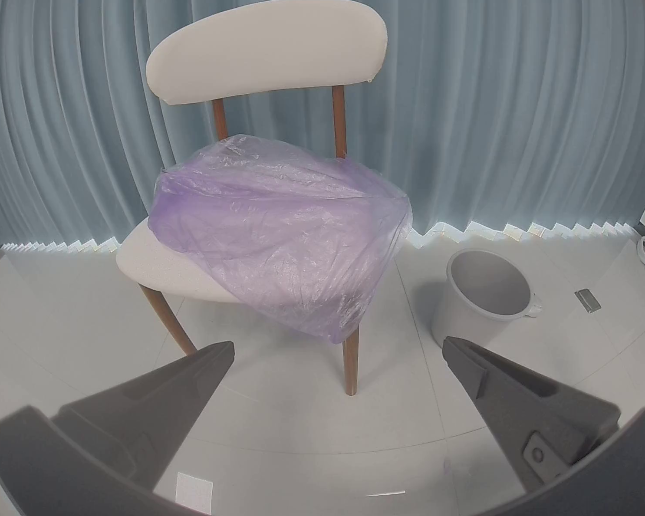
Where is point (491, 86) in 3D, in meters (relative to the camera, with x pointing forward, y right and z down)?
(0.501, 0.568, -0.563)

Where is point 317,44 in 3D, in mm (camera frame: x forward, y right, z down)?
(274, -12, -350)

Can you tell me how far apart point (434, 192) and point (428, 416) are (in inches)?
28.45

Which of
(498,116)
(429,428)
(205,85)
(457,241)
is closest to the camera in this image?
(205,85)

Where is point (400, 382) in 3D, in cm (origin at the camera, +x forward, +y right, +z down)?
(52.5, 19.6, 32.5)

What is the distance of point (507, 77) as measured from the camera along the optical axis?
17.50 inches

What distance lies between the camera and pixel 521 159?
64.7 centimetres

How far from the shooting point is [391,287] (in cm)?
76.1

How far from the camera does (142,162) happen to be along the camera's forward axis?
679 mm

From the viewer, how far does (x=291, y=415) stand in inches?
18.96

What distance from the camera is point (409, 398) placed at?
491 millimetres

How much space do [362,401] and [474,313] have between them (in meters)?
0.33

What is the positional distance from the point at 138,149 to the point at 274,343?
83.8 cm

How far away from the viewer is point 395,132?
0.63 meters

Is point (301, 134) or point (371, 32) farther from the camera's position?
point (301, 134)

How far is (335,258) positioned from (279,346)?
1.569 ft

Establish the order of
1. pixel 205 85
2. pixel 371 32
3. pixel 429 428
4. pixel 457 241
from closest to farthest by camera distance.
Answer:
pixel 371 32 → pixel 205 85 → pixel 429 428 → pixel 457 241

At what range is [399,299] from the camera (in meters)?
0.72

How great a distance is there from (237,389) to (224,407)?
5.9 cm

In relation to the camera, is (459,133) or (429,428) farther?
(459,133)

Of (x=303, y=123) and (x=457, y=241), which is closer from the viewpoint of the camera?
(x=303, y=123)

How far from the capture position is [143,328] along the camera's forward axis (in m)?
0.64

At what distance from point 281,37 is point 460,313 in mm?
650
